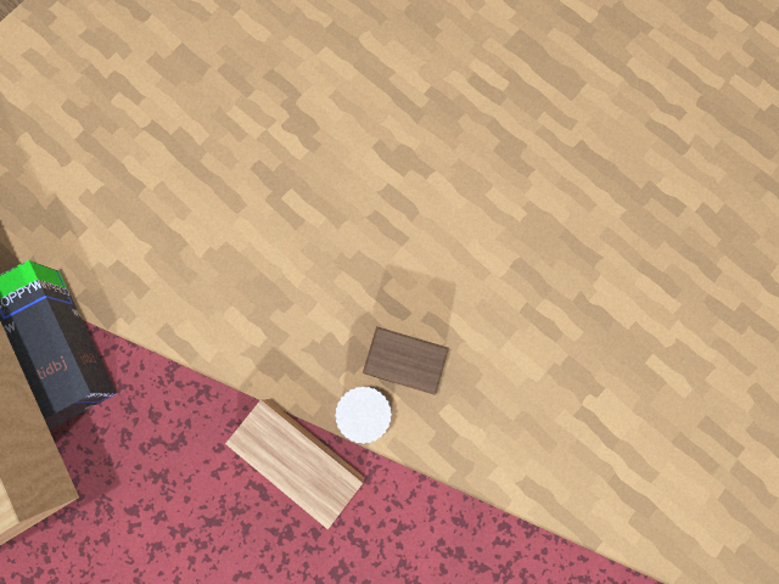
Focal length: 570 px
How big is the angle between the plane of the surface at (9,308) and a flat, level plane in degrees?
0
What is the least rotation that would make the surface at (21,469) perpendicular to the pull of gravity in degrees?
73
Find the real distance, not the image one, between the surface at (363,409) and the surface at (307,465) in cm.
4.2
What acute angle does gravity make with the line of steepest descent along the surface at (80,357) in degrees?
1
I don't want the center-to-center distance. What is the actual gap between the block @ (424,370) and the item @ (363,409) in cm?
0.6
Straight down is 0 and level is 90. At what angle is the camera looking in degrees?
10
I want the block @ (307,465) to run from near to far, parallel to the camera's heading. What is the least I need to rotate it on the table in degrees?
52
